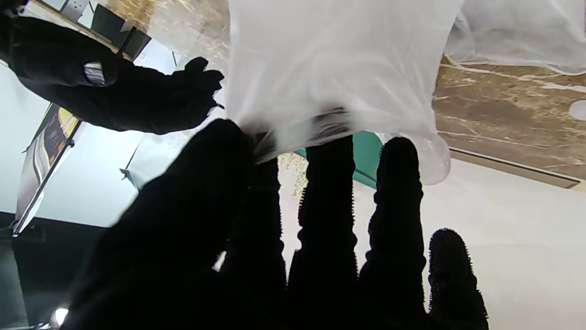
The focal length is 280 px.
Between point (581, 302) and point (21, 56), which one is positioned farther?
point (581, 302)

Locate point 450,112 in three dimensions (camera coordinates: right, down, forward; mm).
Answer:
(235, -78, 403)

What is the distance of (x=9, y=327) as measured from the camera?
2.27m

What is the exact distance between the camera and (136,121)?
0.813 feet

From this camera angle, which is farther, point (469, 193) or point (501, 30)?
point (469, 193)

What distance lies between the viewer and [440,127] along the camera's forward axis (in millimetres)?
467

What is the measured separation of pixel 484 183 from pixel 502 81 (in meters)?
0.34

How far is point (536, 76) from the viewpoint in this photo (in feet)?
0.83

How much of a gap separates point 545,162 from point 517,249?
172 mm

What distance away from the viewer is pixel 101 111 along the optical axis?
0.24m

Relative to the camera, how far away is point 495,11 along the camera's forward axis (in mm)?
206

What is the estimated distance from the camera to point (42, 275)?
104.30 inches

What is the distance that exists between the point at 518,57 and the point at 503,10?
5.7cm

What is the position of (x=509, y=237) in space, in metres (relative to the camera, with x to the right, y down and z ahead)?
(0.403, 0.135, 0.492)

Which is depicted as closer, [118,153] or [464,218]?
[464,218]

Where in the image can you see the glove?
(335, 45)

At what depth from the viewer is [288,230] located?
842mm

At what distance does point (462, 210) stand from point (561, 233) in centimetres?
15.9
